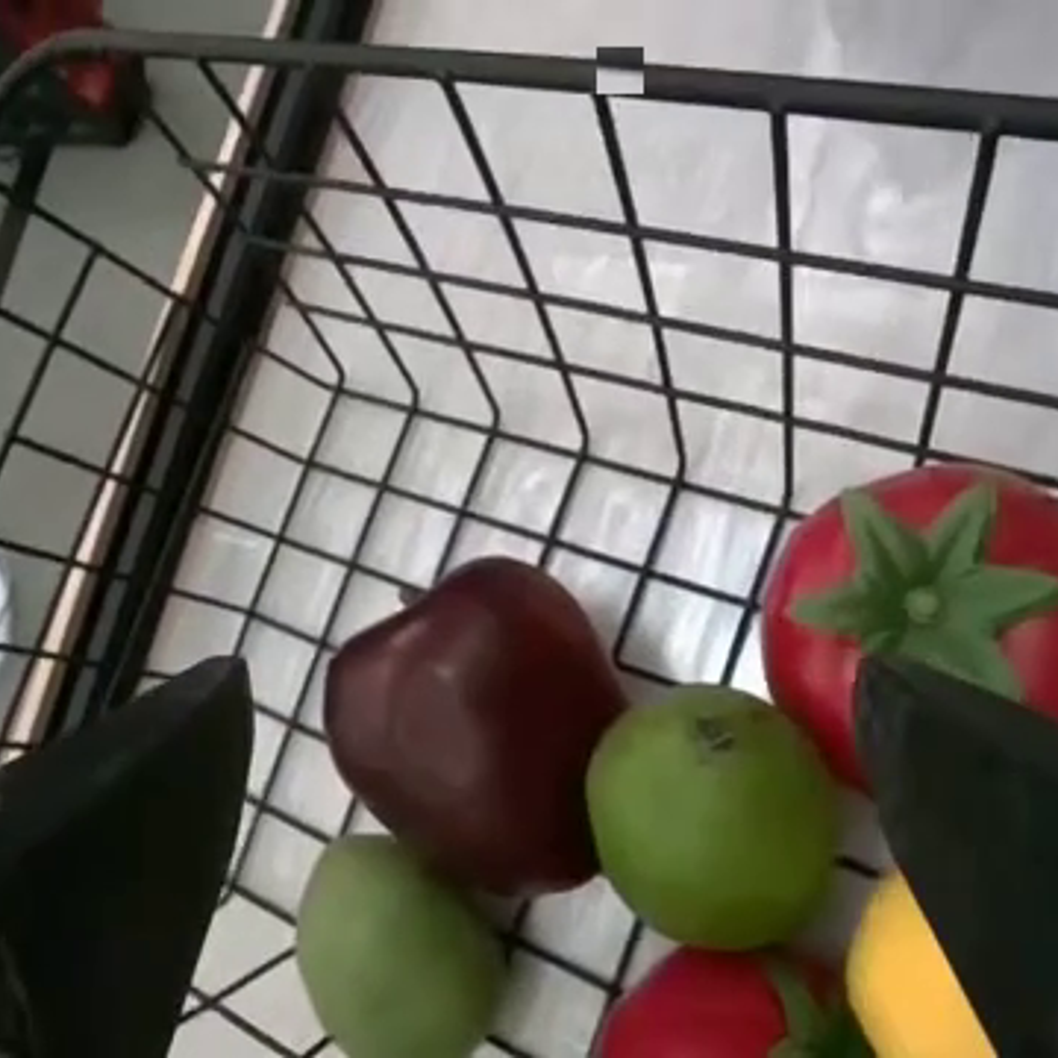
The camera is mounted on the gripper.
How wide does the hand have to open to take the red fruit @ (471, 689)?
Answer:
6.0 cm wide.
The green round fruit @ (706, 777) and the red fruit @ (471, 689): which is further from the camera?
Answer:
I'd go with the red fruit.
I'd like to know the width of the green round fruit @ (706, 777).
Answer:
That'd be about 4.4 cm.
If you measured straight from the red fruit @ (471, 689) to the green round fruit @ (706, 777) with a ruler, what would you get?
Answer:
Estimated: 5.2 cm.
